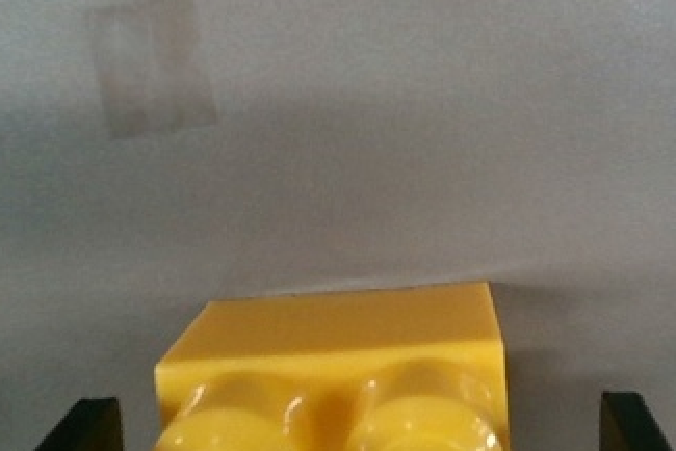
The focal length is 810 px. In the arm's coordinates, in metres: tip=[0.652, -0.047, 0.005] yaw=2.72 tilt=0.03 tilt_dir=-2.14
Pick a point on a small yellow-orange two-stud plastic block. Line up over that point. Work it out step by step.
Small yellow-orange two-stud plastic block: pixel (348, 404)
Where the gripper would land: (365, 411)
Offset right in the image ≈ -0.002 m
Offset up in the image ≈ 0.012 m
Image right, in the arm's axes = (cos(yaw), sin(yaw)) = (cos(2.72), sin(2.72)) = (-0.912, 0.409)
Image up, in the arm's axes = (-sin(yaw), cos(yaw)) = (-0.409, -0.912)
Move = offset right × image right + offset up × image up = -0.002 × (-0.912, 0.409) + 0.012 × (-0.409, -0.912) = (-0.003, -0.012) m
New position = tip + move = (0.652, -0.047) + (-0.003, -0.012) = (0.649, -0.059) m
Distance to move = √((-0.003)² + (-0.012)²) = 0.012 m
Already lined up (within 0.02 m)? 0.012 < 0.02, so yes
